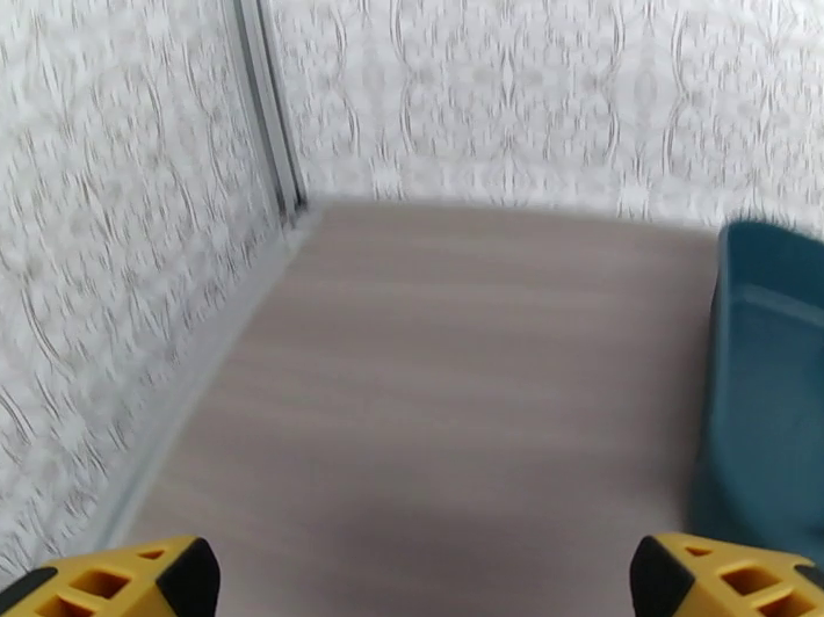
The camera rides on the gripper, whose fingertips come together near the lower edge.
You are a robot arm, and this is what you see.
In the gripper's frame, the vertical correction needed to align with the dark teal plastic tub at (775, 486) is 7.3 cm down.
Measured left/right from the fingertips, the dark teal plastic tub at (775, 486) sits 19.8 cm to the right.
